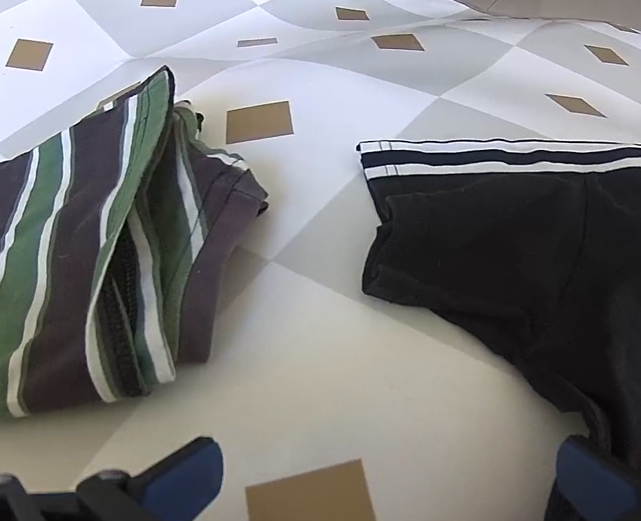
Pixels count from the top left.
please estimate depth for the spot at (633,346)
No need to be exact.
approx. 0.19 m
Estimate the true distance between the spot at (187,68) and the spot at (622,191). No need to be exact.
approx. 0.36 m
Where in the image do you see the checked white-and-grey tablecloth, and how far from the camera (in metres)?
(309,344), 0.21 m
